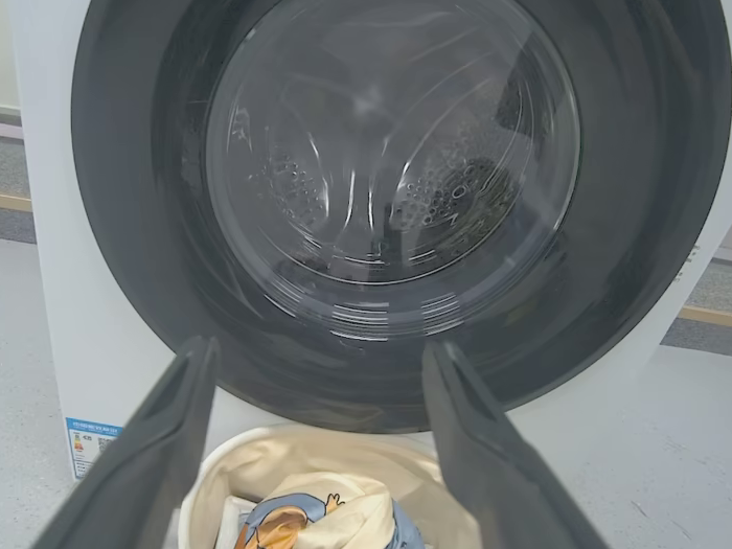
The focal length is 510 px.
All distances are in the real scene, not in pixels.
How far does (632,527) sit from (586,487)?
8.1 centimetres

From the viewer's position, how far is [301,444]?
0.550m

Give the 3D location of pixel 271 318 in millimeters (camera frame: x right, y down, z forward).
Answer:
(-89, 42, 479)

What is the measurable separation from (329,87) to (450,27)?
0.328 ft

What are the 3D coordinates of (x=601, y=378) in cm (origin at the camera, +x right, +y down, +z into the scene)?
(24.5, 10.8, 53.7)

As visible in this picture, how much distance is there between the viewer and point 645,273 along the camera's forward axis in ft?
1.417

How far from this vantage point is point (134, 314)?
1.591 feet

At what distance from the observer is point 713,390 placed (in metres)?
1.137

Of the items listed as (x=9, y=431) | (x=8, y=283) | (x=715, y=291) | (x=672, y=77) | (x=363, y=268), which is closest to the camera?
(x=672, y=77)

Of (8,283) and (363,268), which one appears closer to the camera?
(363,268)

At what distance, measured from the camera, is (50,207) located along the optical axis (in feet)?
1.418

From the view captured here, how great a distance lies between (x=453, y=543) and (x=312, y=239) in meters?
0.360

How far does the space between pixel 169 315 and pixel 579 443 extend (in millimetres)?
468

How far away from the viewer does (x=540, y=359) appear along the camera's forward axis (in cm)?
47.6

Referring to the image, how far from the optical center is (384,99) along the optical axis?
418 millimetres

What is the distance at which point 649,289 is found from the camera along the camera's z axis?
437mm

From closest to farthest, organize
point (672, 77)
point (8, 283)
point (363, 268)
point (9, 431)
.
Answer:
point (672, 77), point (363, 268), point (9, 431), point (8, 283)

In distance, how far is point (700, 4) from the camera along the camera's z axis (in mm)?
339

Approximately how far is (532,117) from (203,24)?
256 millimetres

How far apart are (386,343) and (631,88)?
0.291m

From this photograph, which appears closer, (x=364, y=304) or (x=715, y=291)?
(x=364, y=304)

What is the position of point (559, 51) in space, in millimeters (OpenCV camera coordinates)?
(138, -159, 374)

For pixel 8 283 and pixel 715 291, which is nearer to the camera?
pixel 8 283
